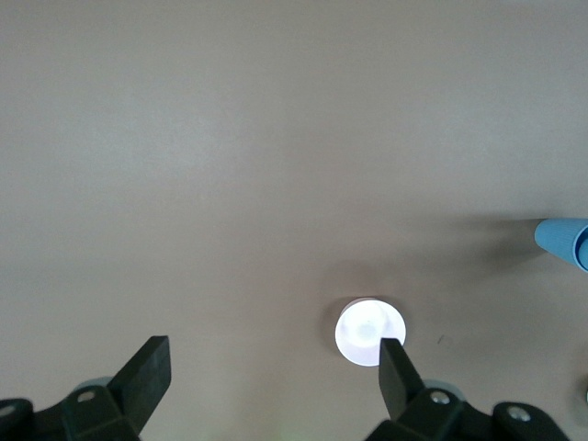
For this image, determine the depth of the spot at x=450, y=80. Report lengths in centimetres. roughly 57.5 cm
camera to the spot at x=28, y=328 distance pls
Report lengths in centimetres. roughly 64.1 cm
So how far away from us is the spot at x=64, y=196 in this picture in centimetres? roughly 60.5 cm
